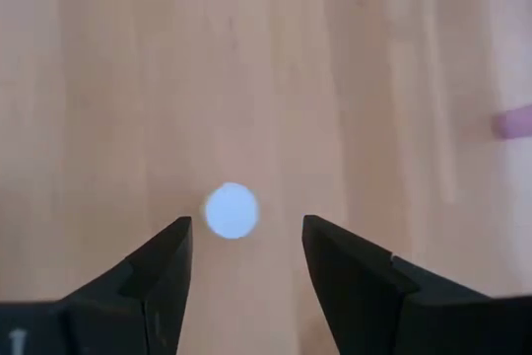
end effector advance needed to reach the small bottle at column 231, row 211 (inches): 1.7
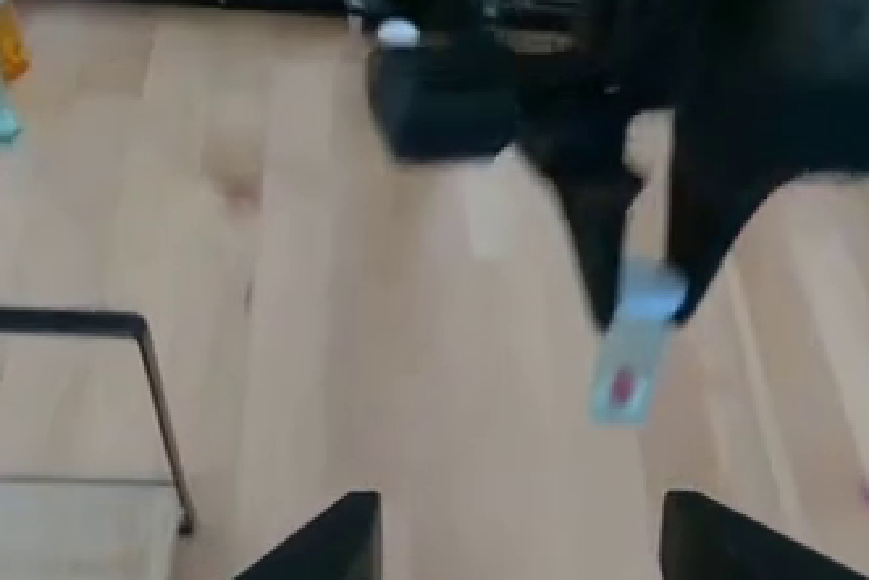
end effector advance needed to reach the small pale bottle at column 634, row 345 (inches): 8.1
